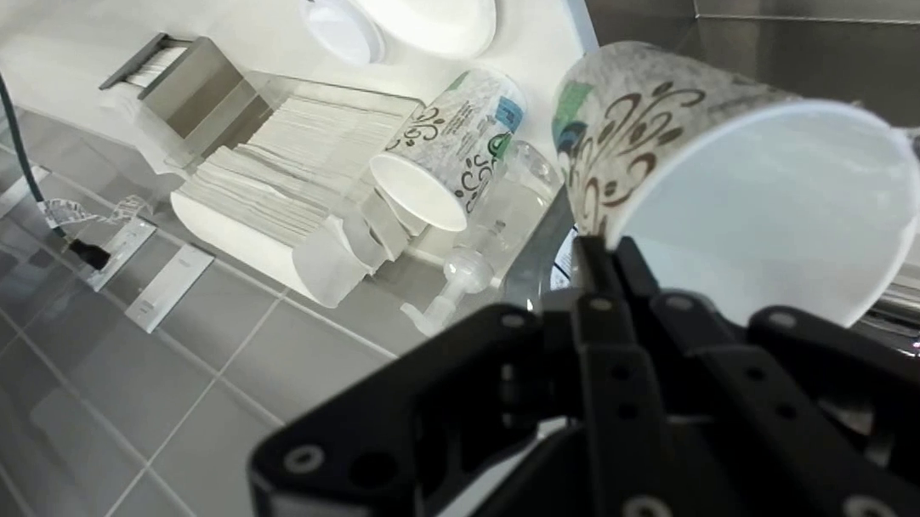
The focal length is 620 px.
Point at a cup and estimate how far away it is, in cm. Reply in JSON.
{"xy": [432, 167], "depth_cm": 43.7}
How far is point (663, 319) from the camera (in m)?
0.123
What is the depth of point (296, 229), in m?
0.553
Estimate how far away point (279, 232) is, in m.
0.556
